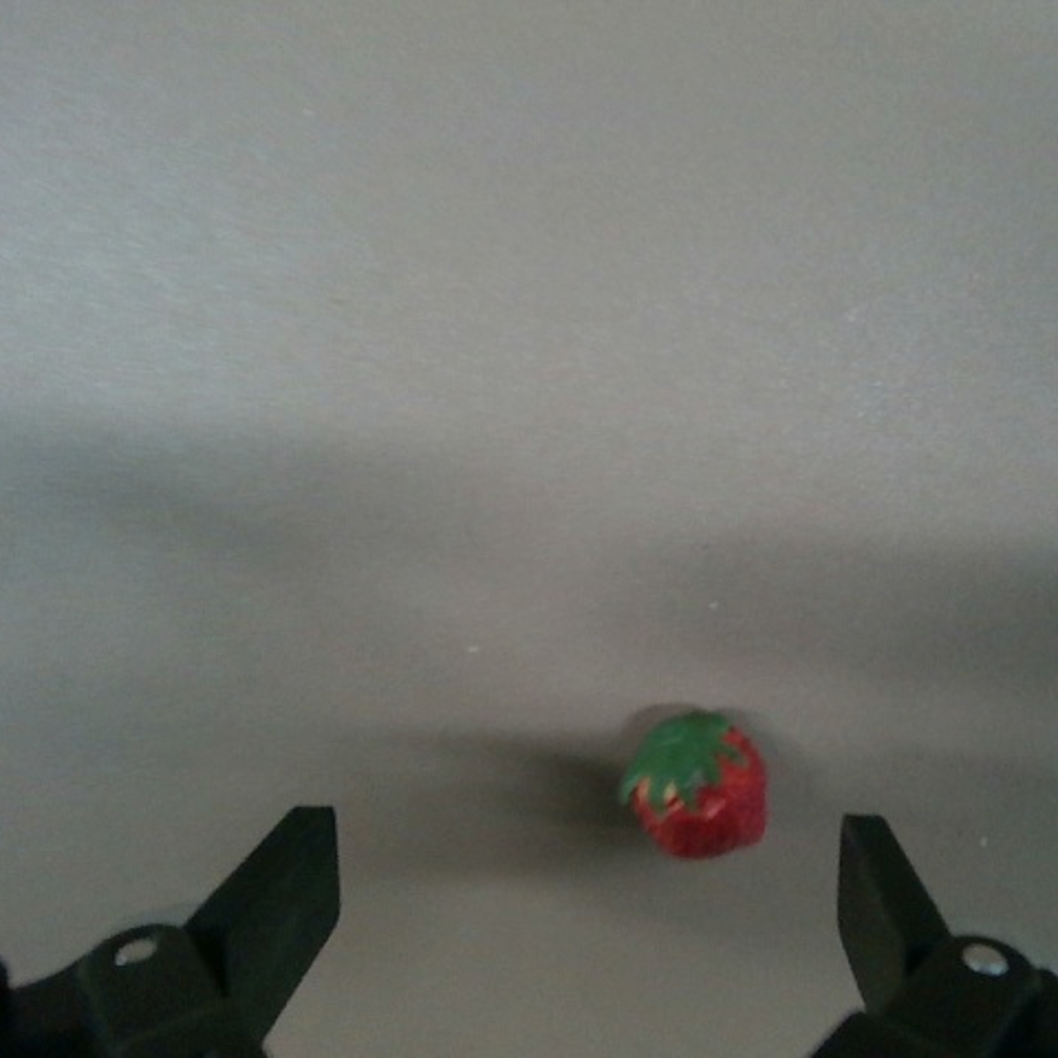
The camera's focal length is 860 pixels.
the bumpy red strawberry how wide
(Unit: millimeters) 30 millimetres.
